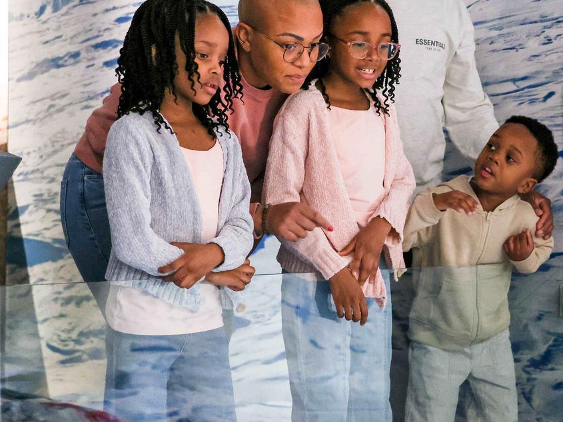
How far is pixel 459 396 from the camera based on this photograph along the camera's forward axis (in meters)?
2.44

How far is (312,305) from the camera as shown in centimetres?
215

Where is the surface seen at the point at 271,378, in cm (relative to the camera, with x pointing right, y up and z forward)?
(-2, -34, 207)

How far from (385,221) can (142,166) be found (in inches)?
24.3

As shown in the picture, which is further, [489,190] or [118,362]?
[489,190]

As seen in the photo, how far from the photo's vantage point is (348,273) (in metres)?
2.21

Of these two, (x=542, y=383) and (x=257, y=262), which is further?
(x=257, y=262)

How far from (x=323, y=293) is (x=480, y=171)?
752 millimetres

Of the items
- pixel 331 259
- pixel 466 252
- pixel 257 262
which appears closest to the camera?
pixel 331 259

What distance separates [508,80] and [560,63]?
0.18 meters

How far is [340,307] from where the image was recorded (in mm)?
2202

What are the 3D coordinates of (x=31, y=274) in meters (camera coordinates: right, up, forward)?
(-1.12, -0.29, 4.66)

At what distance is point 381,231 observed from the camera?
228 cm

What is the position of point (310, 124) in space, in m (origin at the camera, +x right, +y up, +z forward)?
(0.07, 0.20, 2.29)

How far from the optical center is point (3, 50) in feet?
17.1

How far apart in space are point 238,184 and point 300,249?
0.22 m

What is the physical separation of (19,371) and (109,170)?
1.38 feet

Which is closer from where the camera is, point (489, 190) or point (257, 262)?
point (489, 190)

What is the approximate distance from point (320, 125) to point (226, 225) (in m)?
0.38

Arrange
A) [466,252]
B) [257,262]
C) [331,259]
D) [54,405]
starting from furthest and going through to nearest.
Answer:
[257,262] > [466,252] > [331,259] > [54,405]

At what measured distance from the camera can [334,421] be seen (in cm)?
217

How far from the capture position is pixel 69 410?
1.84m

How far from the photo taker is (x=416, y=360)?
2.37m
